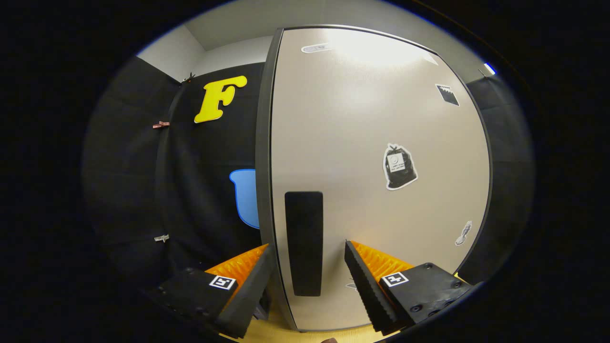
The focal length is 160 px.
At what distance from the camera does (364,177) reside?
0.158 metres

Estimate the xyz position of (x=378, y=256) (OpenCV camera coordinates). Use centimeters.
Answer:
(6.1, 7.9, 10.3)

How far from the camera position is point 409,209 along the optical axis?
0.518 feet

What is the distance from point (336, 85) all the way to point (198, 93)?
0.835 m

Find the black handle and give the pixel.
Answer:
[303, 243]

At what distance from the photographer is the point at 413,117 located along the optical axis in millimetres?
157

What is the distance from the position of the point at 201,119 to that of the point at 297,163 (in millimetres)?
714

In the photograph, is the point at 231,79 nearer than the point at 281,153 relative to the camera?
No

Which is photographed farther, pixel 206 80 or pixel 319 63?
pixel 206 80

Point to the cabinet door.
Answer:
[376, 190]

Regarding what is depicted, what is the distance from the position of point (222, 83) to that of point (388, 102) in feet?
2.697

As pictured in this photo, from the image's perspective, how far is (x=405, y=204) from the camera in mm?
158

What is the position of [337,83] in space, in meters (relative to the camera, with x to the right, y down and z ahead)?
(0.039, -0.131, 0.157)

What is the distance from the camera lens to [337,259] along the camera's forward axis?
159 mm

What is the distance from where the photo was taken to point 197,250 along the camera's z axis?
1.842 feet

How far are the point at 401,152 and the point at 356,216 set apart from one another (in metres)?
0.102

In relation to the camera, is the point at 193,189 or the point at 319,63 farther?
the point at 193,189

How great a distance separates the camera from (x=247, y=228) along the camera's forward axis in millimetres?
509

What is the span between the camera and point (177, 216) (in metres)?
0.545
